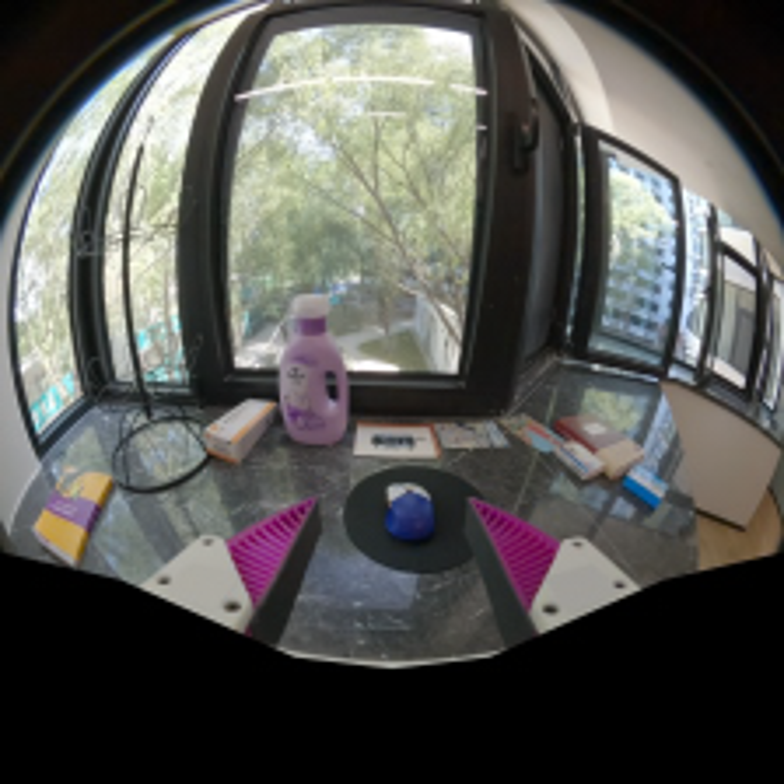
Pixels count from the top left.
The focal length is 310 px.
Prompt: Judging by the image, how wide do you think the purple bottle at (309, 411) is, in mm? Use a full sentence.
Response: The span of the purple bottle at (309, 411) from edge to edge is 111 mm.

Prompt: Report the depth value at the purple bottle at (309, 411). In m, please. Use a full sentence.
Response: The purple bottle at (309, 411) sits 0.532 m from the camera.

